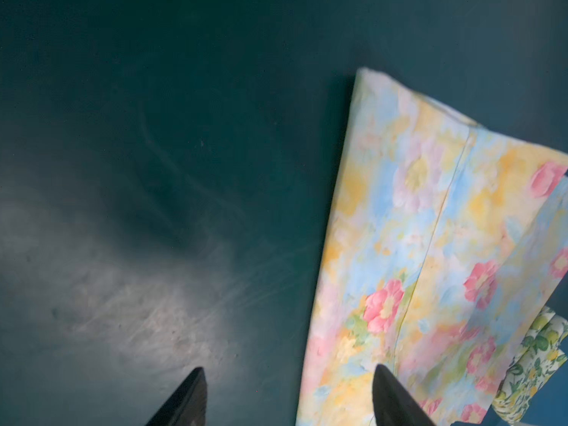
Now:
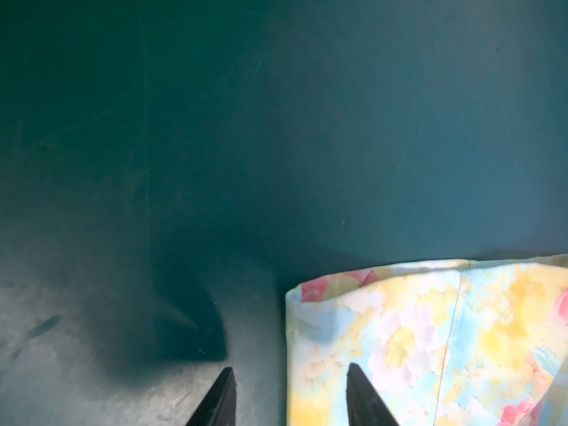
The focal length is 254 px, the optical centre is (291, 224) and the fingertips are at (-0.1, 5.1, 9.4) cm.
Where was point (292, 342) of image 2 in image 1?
[357, 108]
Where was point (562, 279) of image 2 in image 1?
[540, 157]
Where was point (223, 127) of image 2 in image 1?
out of view
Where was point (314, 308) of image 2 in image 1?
[380, 77]
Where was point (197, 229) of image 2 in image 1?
out of view
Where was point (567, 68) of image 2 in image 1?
out of view
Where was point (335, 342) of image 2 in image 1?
[383, 126]
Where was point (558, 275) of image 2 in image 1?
[538, 154]
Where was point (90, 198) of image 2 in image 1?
out of view
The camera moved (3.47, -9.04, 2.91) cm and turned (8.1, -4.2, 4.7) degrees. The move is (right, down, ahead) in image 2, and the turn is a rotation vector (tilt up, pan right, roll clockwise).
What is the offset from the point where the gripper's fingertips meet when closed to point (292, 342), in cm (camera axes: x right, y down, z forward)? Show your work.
Match in image 1: (357, 108)
Lens distortion: small, but non-square pixels can throw off triangulation
Depth by eye ≈ 10.9 cm
Right of the camera ≈ 0.1 cm
Down from the camera ≈ 4.7 cm
From the fingertips = (right, down, depth) - fingertips = (0.1, 4.7, 10.9) - (-0.1, 5.1, 9.4) = (0.2, -0.4, 1.5) cm
Between the fingers? maybe
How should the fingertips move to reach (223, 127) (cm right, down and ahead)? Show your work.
Match in image 1: out of view, so can't triangulate
Depth by eye ≈ 8.8 cm
Right of the camera ≈ -2.3 cm
Down from the camera ≈ -3.1 cm
From the fingertips = (right, down, depth) - fingertips = (-2.3, -3.1, 8.8) - (-0.1, 5.1, 9.4) = (-2.2, -8.2, -0.6) cm
Between the fingers? no
